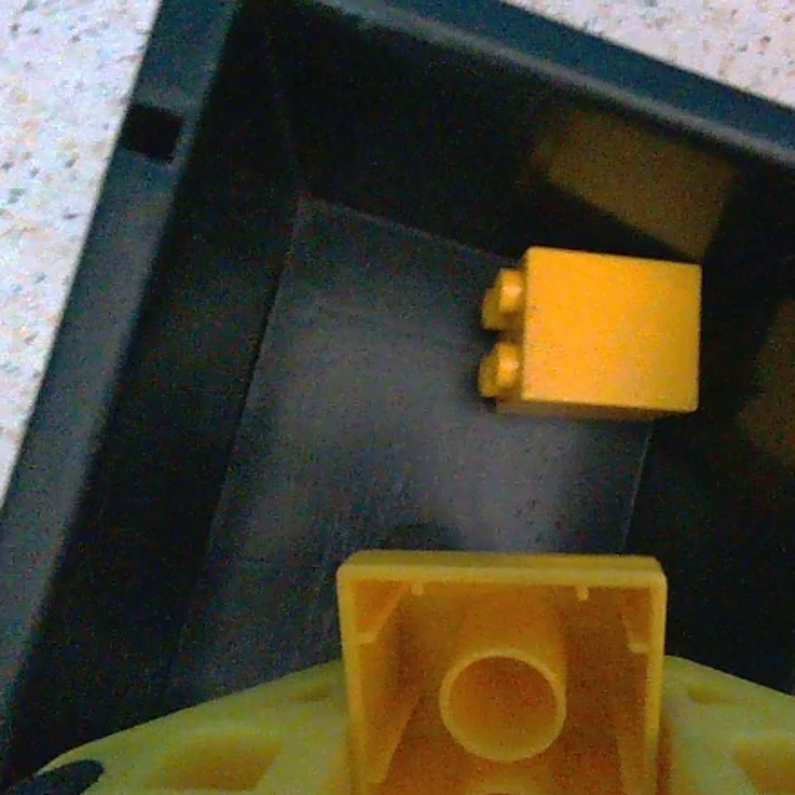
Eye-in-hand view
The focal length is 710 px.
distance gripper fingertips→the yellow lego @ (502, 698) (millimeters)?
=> roughly 14 mm
